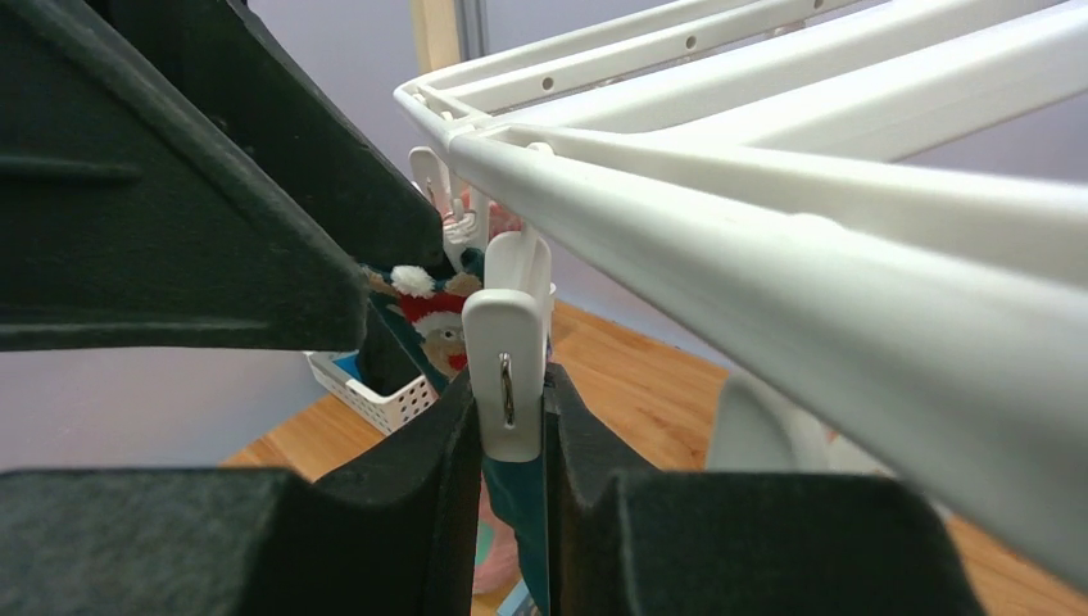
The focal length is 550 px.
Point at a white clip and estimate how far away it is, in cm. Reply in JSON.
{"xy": [504, 315], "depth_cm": 10.7}
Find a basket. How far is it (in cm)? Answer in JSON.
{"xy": [394, 410], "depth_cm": 59.8}
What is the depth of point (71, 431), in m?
0.543
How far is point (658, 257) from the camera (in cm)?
6.8
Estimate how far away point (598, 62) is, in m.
0.216
